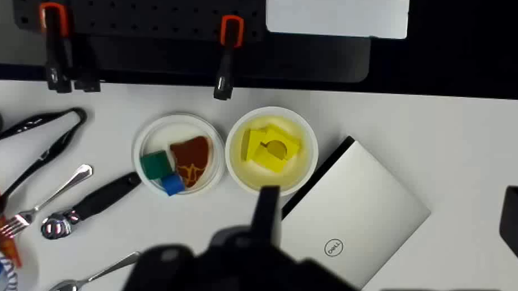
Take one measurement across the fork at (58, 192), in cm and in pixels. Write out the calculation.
Actual size ≈ 18.9 cm
Endpoints: (3, 234), (91, 168)
Size in pixels = √((91 - 3)² + (234 - 168)²) = 110 px
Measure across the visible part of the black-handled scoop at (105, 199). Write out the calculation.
Actual size ≈ 18.3 cm
Endpoints: (42, 234), (140, 181)
Size in pixels = √((140 - 42)² + (234 - 181)²) = 111 px
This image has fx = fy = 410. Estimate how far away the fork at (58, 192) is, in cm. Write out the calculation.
Distance = focal length · actual size / size in pixels = 410 · 18.9 / 110 = 70.4 cm
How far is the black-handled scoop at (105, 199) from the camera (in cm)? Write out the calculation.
Distance = focal length · actual size / size in pixels = 410 · 18.3 / 111 = 67.6 cm
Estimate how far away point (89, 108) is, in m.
0.677
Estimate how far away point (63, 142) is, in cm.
67.4
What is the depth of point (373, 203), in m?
0.777
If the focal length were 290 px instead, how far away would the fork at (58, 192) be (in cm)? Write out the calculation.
Distance = focal length · actual size / size in pixels = 290 · 18.9 / 110 = 49.8 cm
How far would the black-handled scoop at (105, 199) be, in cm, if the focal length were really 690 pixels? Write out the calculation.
Distance = focal length · actual size / size in pixels = 690 · 18.3 / 111 = 113.8 cm
